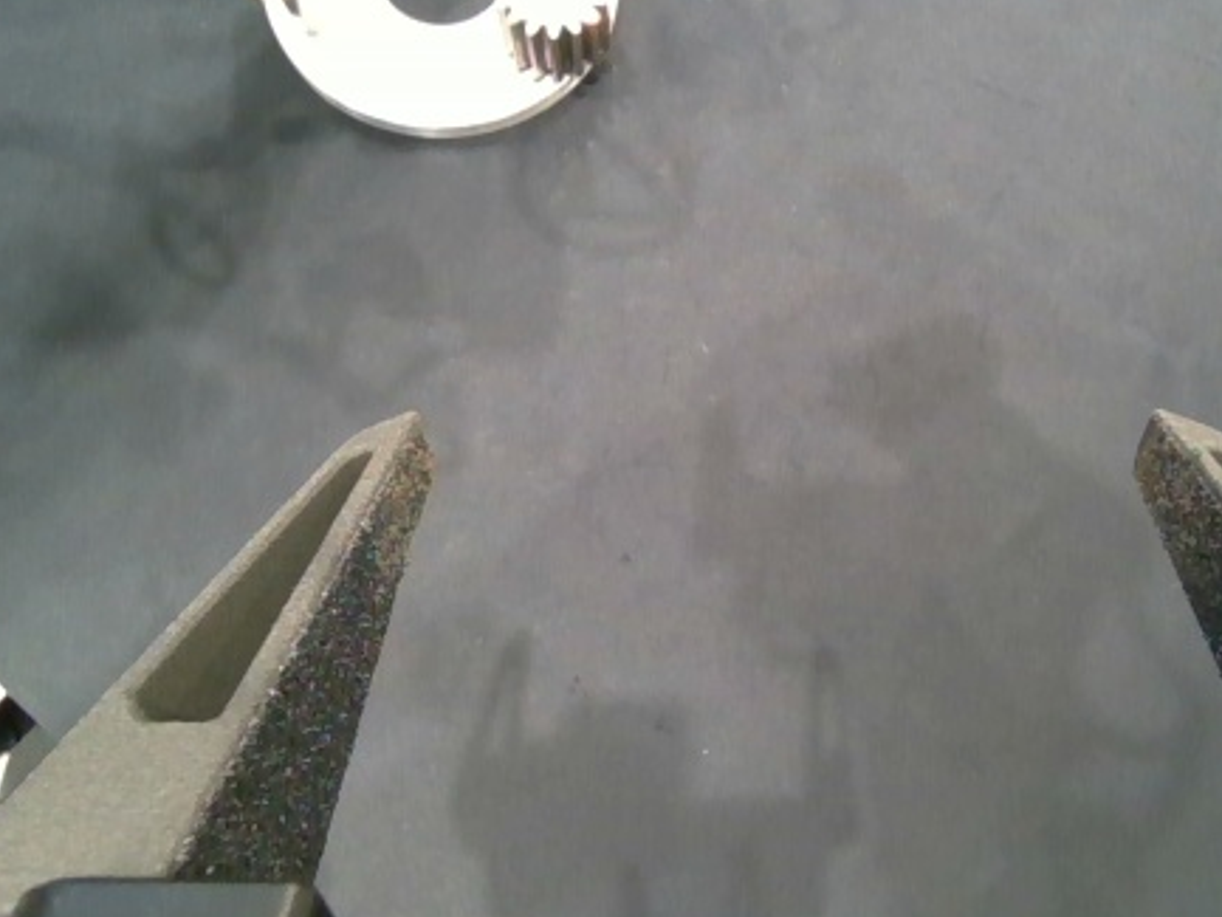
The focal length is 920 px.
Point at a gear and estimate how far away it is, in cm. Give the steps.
Position in the image: (537, 29)
Edges: (503, 26), (611, 26)
Size in the image = 611 - 503 = 108 px
Real size ≈ 3.9 cm
Depth = focal length * real size / size in the image = 920 * 3.9 / 108 = 33.2 cm
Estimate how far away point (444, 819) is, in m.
0.30
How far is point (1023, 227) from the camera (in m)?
0.36
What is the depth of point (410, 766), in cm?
30.2
